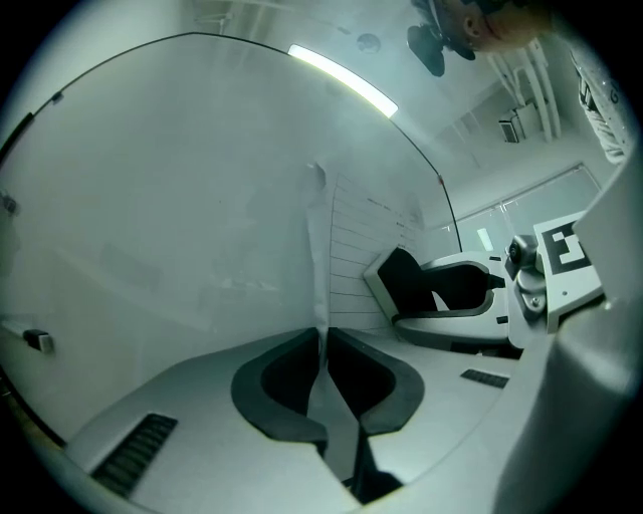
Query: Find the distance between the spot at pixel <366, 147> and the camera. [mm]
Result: 239 millimetres.
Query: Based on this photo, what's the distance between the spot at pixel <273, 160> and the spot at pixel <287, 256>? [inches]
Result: 4.0 inches.
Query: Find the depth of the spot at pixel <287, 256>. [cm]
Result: 12.1 centimetres.
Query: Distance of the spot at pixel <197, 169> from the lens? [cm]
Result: 9.8 centimetres.
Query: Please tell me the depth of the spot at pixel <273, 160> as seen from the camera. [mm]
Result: 136 millimetres.
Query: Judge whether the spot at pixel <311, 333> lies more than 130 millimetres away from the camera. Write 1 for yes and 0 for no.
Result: 0
